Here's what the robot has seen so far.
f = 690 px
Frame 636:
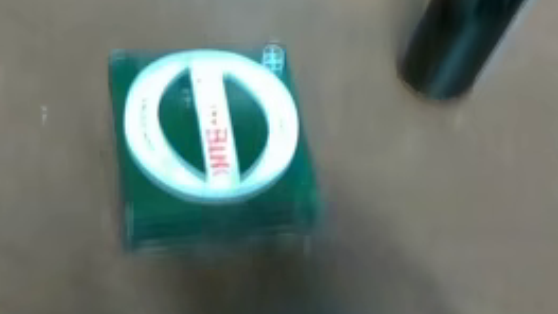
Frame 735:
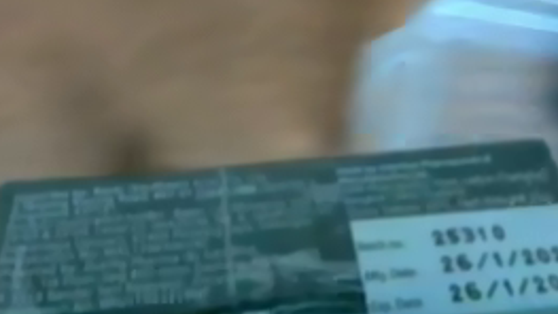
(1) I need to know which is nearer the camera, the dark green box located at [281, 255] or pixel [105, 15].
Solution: the dark green box located at [281, 255]
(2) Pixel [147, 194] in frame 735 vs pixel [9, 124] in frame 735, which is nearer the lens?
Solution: pixel [147, 194] in frame 735
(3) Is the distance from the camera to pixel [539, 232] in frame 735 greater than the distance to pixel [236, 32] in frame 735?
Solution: nope
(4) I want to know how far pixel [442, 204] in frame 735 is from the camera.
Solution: 2.7 inches
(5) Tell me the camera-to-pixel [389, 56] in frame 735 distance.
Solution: 12.9 inches
